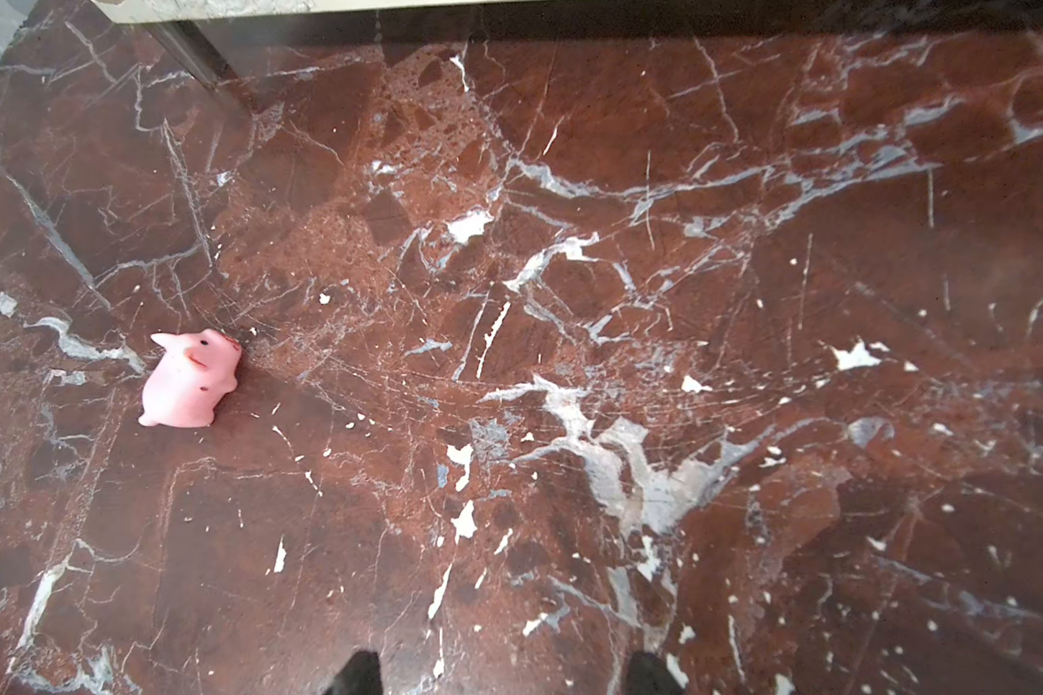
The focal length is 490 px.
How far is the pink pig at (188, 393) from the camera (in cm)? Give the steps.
Physical size ≈ 4.1 cm
Endpoints: (184, 427), (197, 334)
Size in the image = sqrt((197 - 184)^2 + (427 - 334)^2) = 94 px
Depth = focal length * physical size / size in the image = 490 * 4.1 / 94 = 21.4 cm
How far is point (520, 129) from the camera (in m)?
0.231
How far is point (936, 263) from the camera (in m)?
0.159
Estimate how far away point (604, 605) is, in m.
0.160
